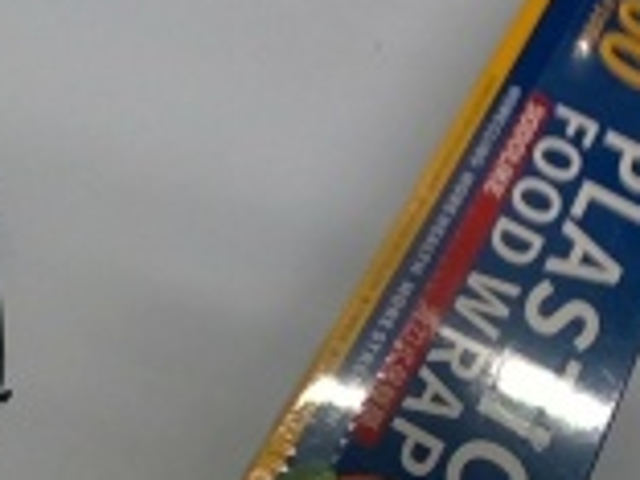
Locate the box and estimate the distance from the camera (millimetres). Don't guess: give 'none' if it isn't shown.
x=560, y=305, 174 mm
